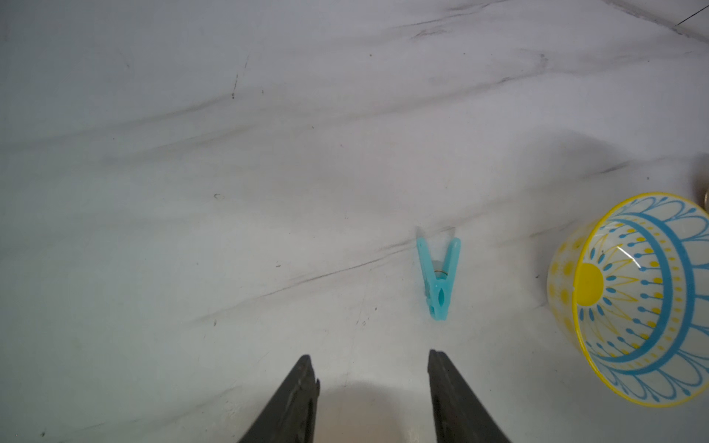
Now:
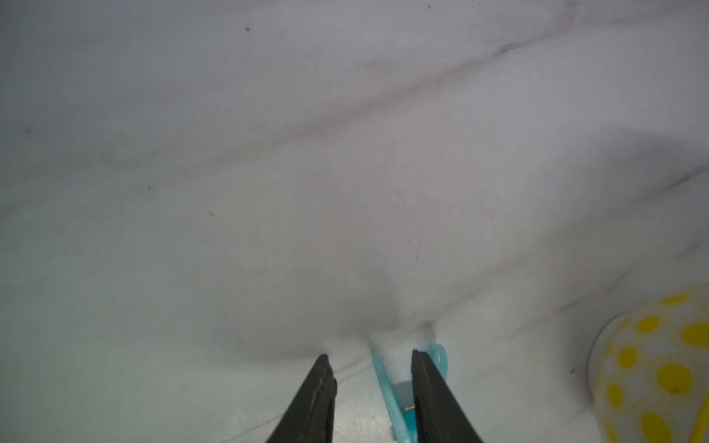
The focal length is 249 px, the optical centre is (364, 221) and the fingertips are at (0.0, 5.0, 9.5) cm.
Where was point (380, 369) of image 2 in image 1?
[422, 247]
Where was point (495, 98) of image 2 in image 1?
[497, 105]
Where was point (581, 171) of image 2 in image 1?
[546, 153]
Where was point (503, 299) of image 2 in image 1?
[495, 222]
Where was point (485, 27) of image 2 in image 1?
[493, 67]
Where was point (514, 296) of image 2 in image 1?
[502, 221]
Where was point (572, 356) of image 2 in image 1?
[537, 267]
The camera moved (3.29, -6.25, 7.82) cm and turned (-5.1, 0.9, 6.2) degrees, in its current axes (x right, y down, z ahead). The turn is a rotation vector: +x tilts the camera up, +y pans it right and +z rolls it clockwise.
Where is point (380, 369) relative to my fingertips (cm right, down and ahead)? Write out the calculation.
Match in image 1: (422, 247)
Lens distortion: small
Without the rotation = (422, 247) rotated by (5.1, -0.9, -6.2) degrees = (419, 219)
Shift in y = 219 - 369 = -150 px
Pixels from centre = 219 - 221 = -2 px
Depth = (focal length * move down - pixels from centre * move ahead) / shift = (249 * (-6.25) - (-2) * 7.82) / (-150) = (-1556.25 - (-15.64)) / (-150) = -1540.61 / (-150) = 10.3 cm
Right of the camera ~ 0.7 cm
Down from the camera ~ 5.7 cm
Offset = (right, down, depth) - fingertips = (0.7, 5.7, 10.3) - (0.0, 5.0, 9.5) = (0.7, 0.7, 0.8) cm
Would the fingertips close on that exact spot? yes
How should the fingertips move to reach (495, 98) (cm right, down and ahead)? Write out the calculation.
Match in image 1: (497, 105)
Lens distortion: small, but non-square pixels can throw off triangulation
Depth by eye ~ 11.4 cm
Right of the camera ~ 6.0 cm
Down from the camera ~ -5.3 cm
Offset = (right, down, depth) - fingertips = (6.0, -5.3, 11.4) - (0.0, 5.0, 9.5) = (6.0, -10.3, 1.9) cm
Would the fingertips close on that exact spot? no
